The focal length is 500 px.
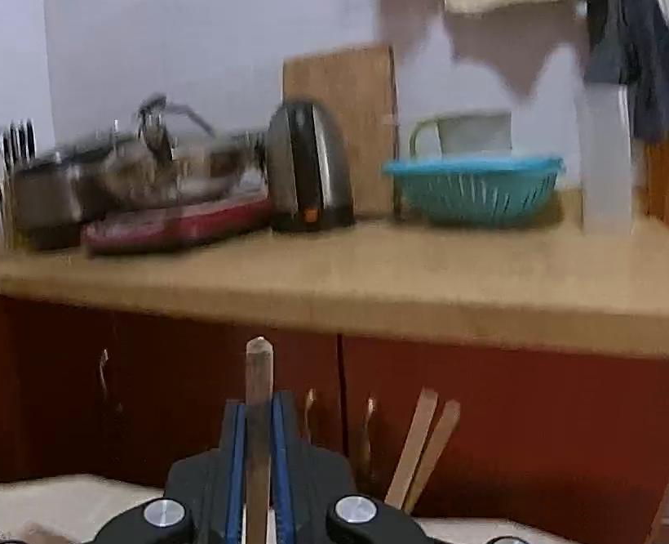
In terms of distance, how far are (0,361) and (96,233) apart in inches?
13.34

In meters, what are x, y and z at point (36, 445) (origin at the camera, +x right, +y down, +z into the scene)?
(-0.621, 0.370, 0.875)

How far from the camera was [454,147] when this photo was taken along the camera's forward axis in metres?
0.795

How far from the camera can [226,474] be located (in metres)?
0.088

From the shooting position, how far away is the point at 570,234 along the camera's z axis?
2.212ft

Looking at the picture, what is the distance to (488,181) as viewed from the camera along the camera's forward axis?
685 mm

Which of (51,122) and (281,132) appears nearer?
(281,132)

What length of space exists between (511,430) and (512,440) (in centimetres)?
1.2

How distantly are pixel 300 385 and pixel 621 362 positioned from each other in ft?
1.119

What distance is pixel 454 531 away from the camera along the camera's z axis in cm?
41.5

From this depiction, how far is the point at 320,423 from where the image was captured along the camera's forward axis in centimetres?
55.4

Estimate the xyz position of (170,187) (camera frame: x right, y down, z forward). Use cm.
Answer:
(-27.8, -14.8, 82.1)

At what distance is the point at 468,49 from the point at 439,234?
0.423 m

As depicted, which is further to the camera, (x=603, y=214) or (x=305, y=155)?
(x=305, y=155)

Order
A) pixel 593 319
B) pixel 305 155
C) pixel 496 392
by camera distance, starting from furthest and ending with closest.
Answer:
pixel 305 155 → pixel 496 392 → pixel 593 319

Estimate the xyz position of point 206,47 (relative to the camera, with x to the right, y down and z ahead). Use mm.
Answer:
(-304, -568, 1141)

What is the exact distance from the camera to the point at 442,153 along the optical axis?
81.8cm

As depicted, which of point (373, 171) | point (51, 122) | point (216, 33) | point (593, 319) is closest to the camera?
point (593, 319)

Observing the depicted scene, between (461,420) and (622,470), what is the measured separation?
182 millimetres

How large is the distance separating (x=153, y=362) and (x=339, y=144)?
46.2cm

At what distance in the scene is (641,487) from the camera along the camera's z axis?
1.311 ft

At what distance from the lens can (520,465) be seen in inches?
17.96

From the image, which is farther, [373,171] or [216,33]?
[216,33]
